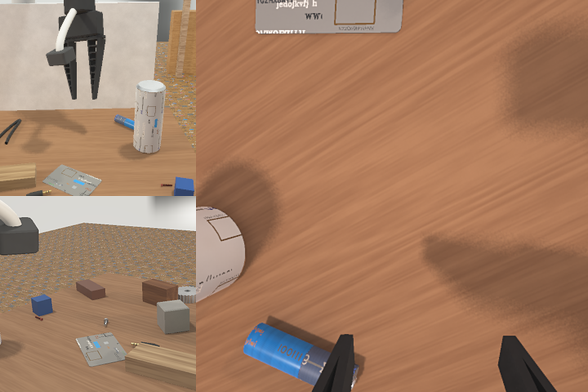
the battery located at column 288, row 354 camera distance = 17 cm
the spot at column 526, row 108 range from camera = 15 cm
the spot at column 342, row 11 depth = 17 cm
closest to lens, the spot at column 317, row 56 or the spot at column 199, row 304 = the spot at column 317, row 56
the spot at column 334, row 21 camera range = 17 cm
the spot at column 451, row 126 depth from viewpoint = 16 cm
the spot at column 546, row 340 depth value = 16 cm
